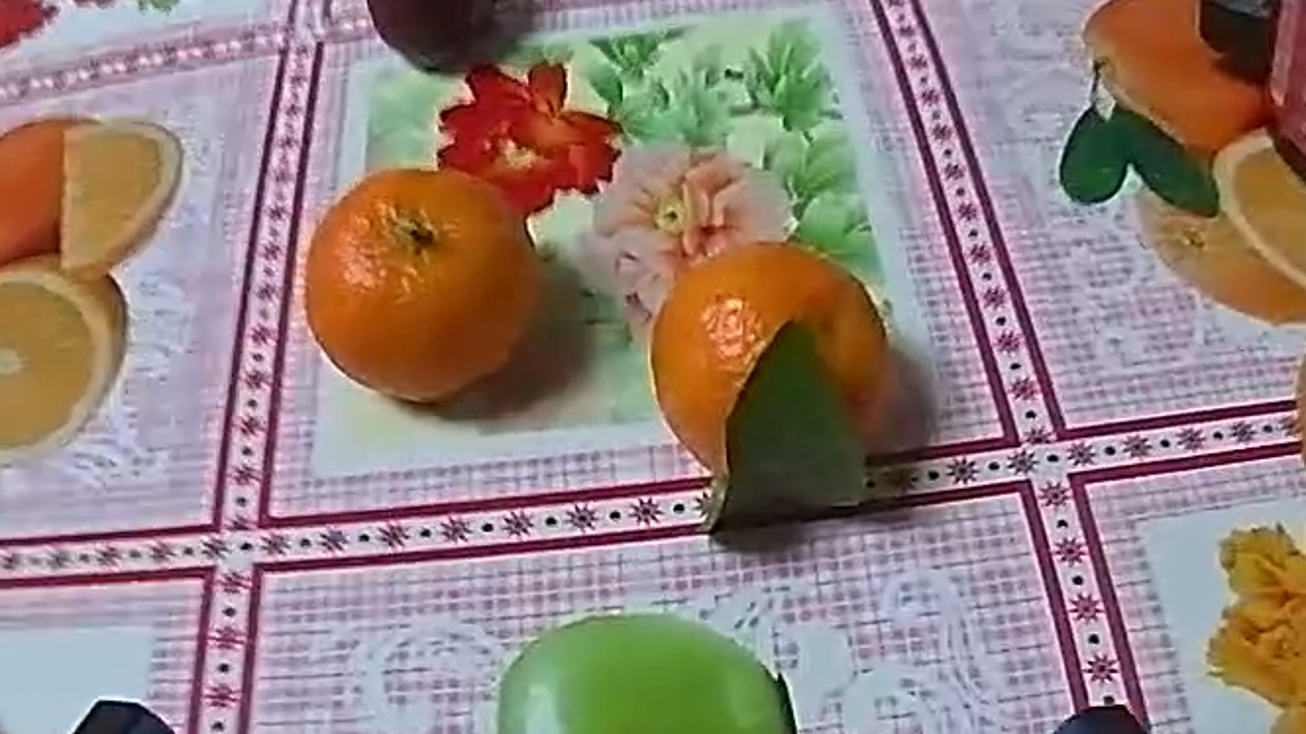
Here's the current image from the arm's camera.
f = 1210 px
the orange at (x=419, y=262) how wide
In cm, please. Roughly is fine. Reply in plain English. Roughly 3 centimeters.
Guess how far the orange at (x=419, y=262) is from the lens. In cm, please. Roughly is fine. Reply in plain English. I'd estimate 17 centimeters.
